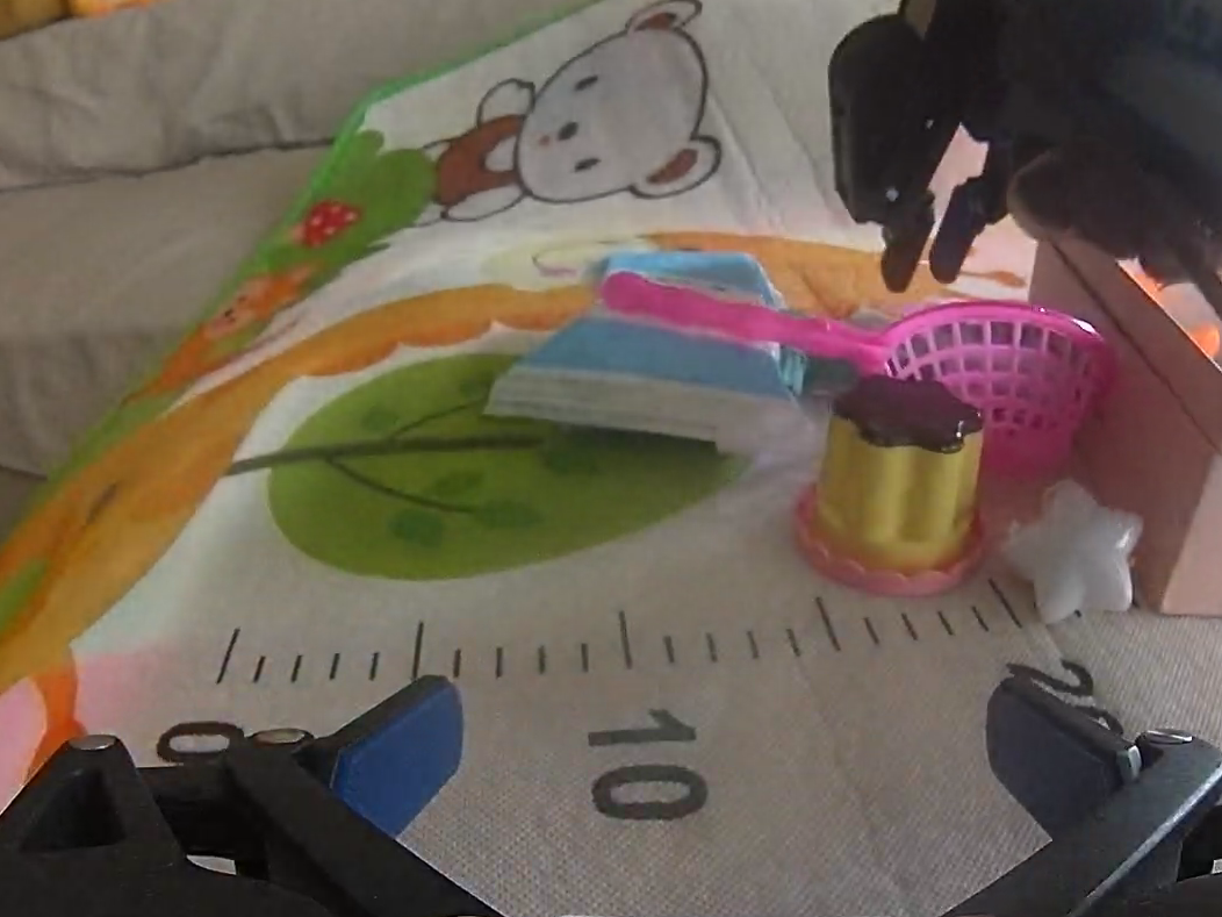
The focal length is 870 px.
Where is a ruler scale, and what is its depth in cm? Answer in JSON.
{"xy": [649, 772], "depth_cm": 17.4}
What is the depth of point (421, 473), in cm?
26.7
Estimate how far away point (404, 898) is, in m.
0.07
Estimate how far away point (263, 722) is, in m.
0.17
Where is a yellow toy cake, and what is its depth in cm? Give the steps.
Position in the image: (893, 481)
Opposite edges: (878, 576), (922, 380)
Span in the image = √((922 - 878)² + (576 - 380)²) = 201 px
True span ≈ 5.5 cm
Depth = focal length · true span / span in the image = 870 · 5.5 / 201 = 23.8 cm
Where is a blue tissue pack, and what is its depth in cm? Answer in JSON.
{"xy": [649, 371], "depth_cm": 26.6}
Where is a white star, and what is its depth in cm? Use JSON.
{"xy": [1073, 563], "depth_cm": 21.5}
